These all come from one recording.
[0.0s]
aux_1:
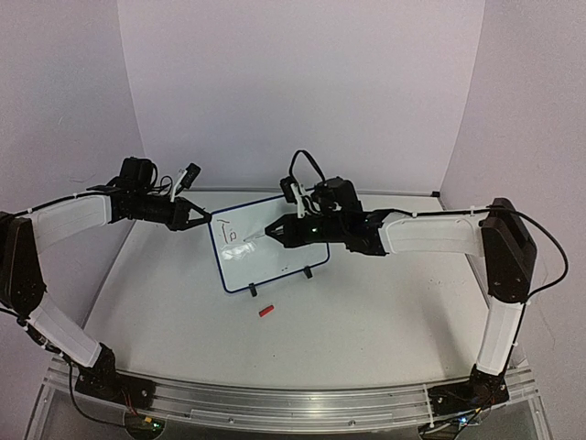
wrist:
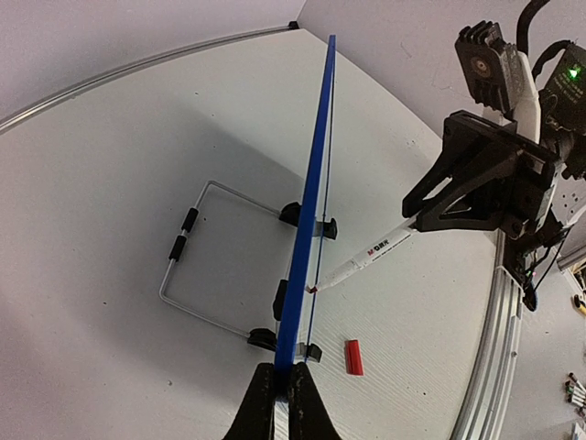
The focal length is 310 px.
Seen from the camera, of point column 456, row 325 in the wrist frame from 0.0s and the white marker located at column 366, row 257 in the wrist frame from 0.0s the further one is point column 456, row 325 in the wrist frame from 0.0s.
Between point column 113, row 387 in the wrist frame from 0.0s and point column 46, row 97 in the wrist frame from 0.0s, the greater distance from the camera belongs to point column 46, row 97 in the wrist frame from 0.0s.
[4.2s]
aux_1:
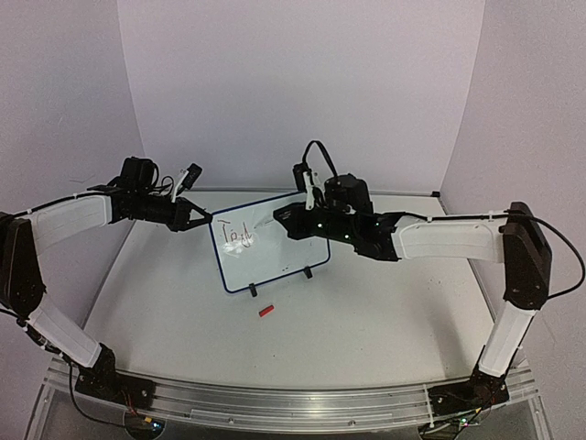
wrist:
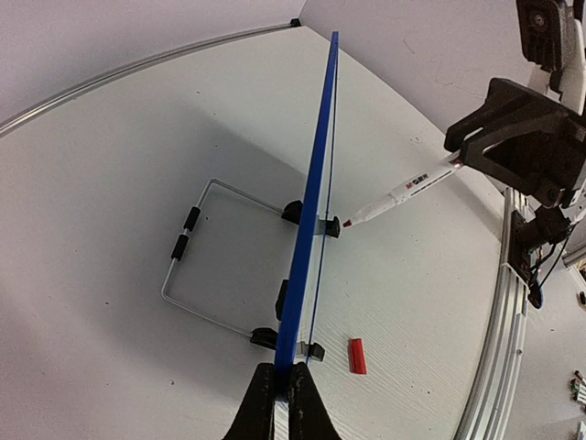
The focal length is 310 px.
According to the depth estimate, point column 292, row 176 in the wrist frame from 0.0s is 0.433 metres from the camera.
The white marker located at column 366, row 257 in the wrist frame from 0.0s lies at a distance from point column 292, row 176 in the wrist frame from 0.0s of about 0.259 metres.
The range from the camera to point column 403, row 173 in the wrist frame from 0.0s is 0.552 metres.
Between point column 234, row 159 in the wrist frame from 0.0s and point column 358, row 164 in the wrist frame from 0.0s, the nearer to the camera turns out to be point column 234, row 159 in the wrist frame from 0.0s.
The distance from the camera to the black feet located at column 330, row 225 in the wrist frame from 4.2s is 0.395 metres.
